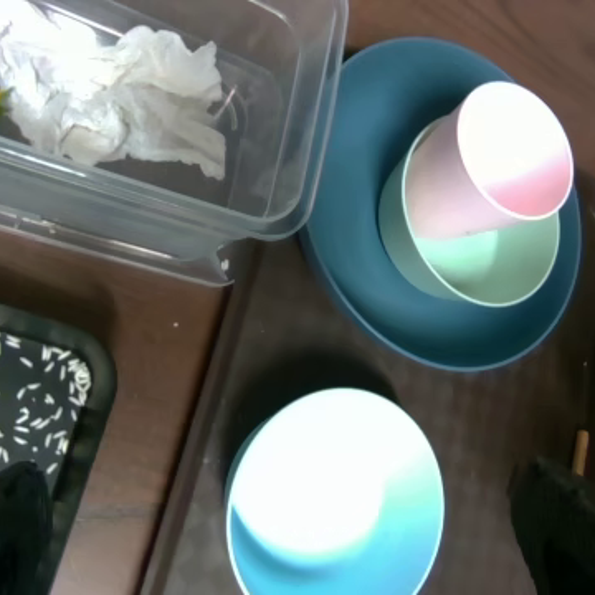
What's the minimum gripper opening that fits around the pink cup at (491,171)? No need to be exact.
9 cm.
